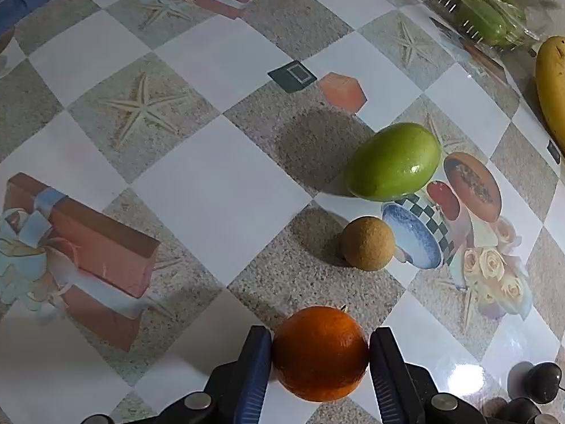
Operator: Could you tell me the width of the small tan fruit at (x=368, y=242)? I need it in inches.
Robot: Approx. 1.0 in
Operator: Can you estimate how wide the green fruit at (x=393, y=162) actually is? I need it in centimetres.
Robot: Approx. 3.3 cm
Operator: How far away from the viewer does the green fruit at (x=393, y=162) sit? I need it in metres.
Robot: Approx. 0.154 m
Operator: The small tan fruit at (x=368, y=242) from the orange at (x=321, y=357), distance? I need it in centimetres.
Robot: Approx. 5.9 cm
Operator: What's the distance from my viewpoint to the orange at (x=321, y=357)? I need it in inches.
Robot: Approx. 4.4 in
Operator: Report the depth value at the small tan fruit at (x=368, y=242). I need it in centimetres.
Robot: Approx. 15.0 cm
